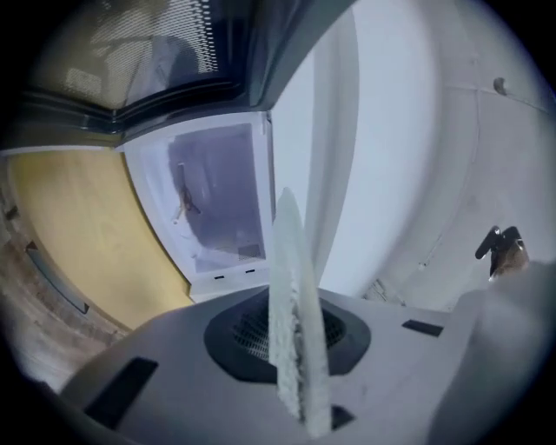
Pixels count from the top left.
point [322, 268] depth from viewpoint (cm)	108.9
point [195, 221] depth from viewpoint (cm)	33.5
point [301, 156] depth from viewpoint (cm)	67.2
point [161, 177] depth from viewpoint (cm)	18.9
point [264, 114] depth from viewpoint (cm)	15.6
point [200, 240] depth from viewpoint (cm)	33.9
